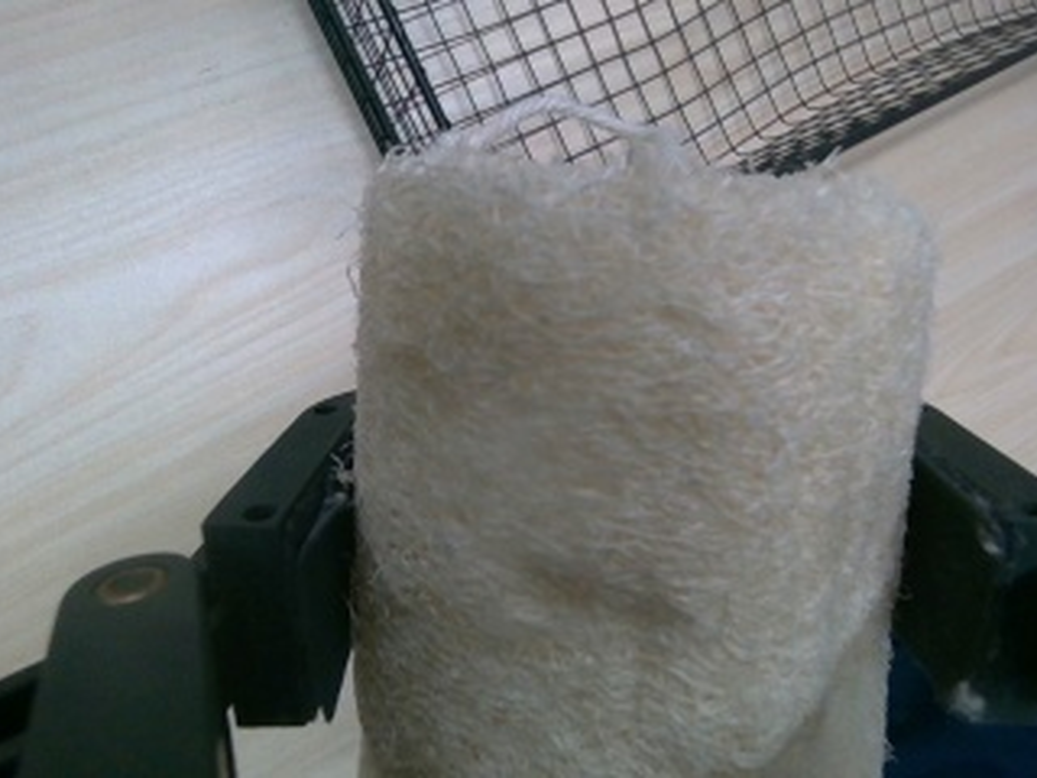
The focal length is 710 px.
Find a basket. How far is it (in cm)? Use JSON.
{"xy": [776, 76], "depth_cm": 28.2}
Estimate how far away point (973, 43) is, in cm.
30.1
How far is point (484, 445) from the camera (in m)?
0.07
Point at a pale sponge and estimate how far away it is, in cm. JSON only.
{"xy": [643, 325], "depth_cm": 6.0}
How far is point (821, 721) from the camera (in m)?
0.07
